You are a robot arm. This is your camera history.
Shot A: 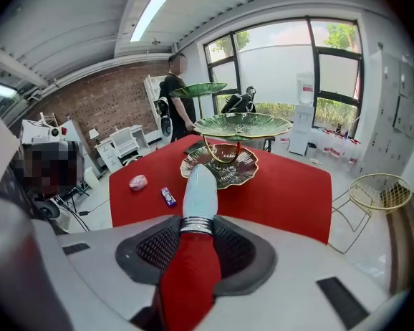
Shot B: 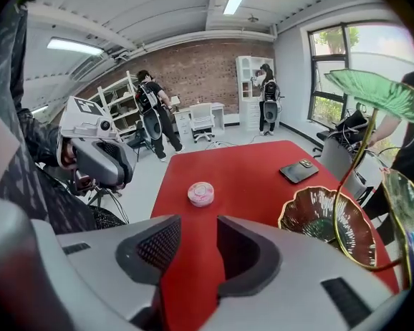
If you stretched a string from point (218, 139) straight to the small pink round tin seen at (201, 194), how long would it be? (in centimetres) About 235.3 cm.
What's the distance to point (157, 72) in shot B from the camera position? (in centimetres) 219.4 cm.
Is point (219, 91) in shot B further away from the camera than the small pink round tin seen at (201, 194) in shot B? Yes.
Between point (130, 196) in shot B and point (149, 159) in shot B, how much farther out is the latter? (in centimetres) Looks like 81.2 cm.
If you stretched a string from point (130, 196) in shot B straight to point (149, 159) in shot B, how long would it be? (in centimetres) Roughly 101.8 cm in a straight line.
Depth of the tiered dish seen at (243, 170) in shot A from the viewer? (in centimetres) Depth: 32.5 cm.
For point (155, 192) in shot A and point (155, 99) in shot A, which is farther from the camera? It's point (155, 99) in shot A.
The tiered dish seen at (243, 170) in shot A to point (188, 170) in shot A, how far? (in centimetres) It comes to 17.7 cm.
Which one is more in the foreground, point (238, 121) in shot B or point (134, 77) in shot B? Point (134, 77) in shot B is closer to the camera.
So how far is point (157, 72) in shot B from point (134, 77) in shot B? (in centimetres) 62.4 cm or so.
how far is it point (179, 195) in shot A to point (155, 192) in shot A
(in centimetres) That's roughly 9.2 cm.
